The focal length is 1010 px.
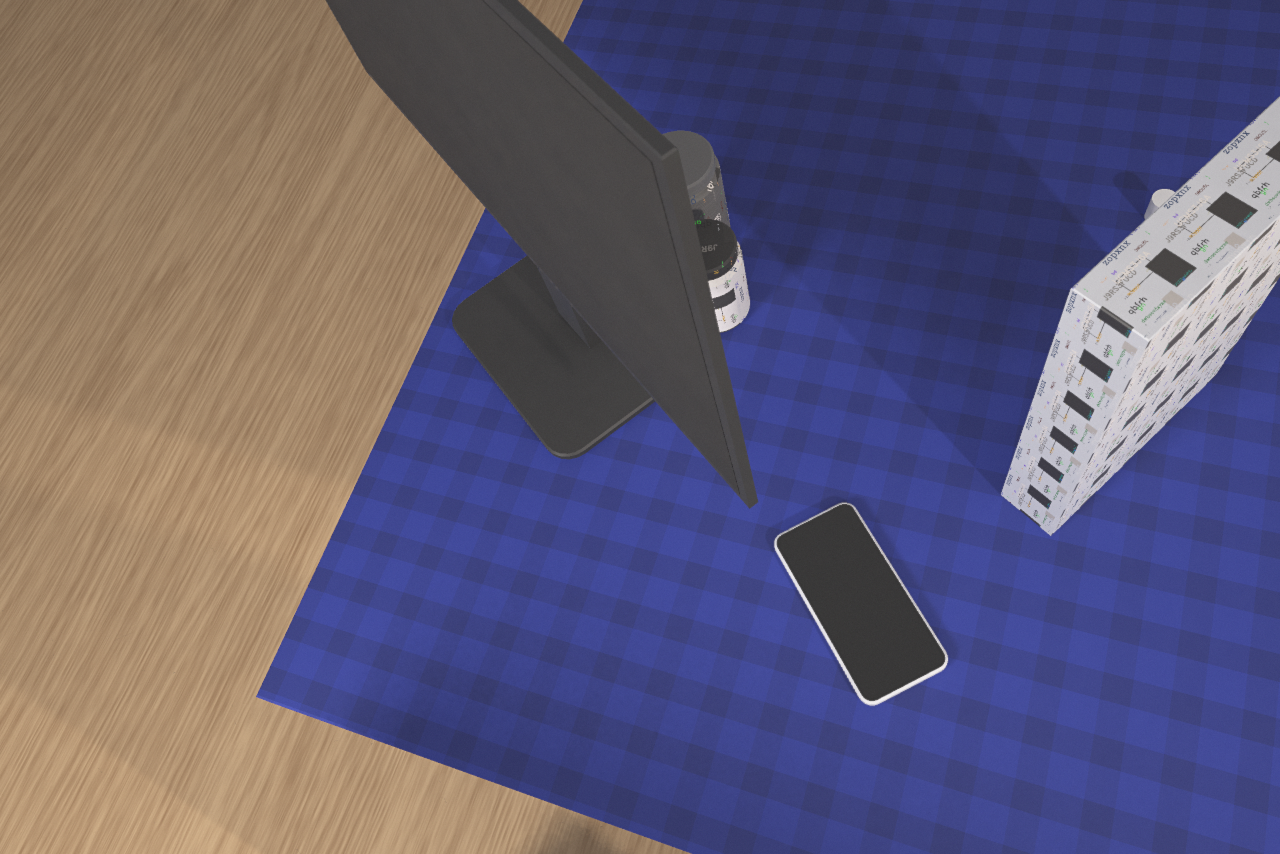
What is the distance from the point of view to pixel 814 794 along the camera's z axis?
760mm

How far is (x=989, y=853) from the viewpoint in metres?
0.72

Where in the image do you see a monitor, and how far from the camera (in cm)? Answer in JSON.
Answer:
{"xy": [570, 220], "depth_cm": 60.6}

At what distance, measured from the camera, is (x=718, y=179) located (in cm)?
91.1

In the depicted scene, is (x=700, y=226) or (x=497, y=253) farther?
(x=497, y=253)

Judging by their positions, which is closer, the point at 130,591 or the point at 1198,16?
the point at 1198,16

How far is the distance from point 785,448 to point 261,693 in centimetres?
50.5

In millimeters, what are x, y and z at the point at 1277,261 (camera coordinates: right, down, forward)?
(416, -108, 658)

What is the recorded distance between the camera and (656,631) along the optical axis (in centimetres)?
83.7

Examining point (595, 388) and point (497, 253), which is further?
point (497, 253)

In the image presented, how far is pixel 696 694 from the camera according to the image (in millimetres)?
809

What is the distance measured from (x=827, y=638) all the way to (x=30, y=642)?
1.59 metres

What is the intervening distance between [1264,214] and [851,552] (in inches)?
15.25

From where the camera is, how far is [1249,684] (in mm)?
737

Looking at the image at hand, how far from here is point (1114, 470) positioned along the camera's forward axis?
2.648ft

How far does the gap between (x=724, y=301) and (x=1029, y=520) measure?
1.037 feet

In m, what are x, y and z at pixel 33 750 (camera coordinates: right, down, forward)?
(-1.019, 0.543, 1.695)

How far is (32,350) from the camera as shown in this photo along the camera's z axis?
209.3 centimetres
